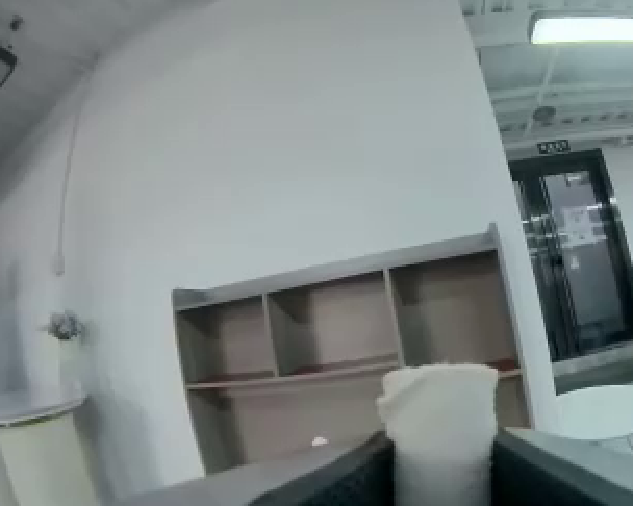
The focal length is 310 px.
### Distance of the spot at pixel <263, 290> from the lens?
I'd estimate 80.4 cm.

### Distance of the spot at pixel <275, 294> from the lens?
I'd estimate 82.1 cm.

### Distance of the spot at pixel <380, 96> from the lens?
I'd estimate 92.2 cm.

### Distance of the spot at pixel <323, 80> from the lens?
I'd estimate 101.9 cm.

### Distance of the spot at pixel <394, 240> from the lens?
I'd estimate 82.1 cm.

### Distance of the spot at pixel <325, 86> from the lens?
I'd estimate 101.0 cm.

